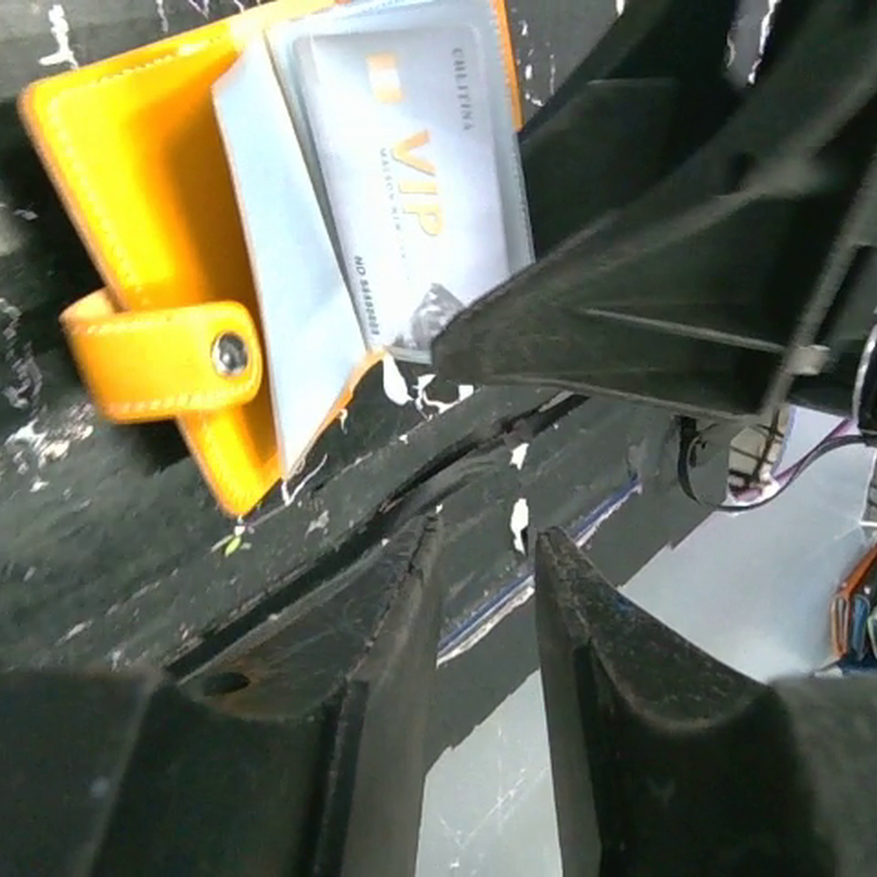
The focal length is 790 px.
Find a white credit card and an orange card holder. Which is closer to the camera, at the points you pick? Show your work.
White credit card: at (395, 83), depth: about 20.7 cm
Orange card holder: at (116, 117), depth: about 15.6 cm
Comparison: 15.6 < 20.7
Answer: orange card holder
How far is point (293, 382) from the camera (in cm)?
19.9
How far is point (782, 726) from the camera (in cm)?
3.5
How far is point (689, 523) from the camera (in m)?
0.466
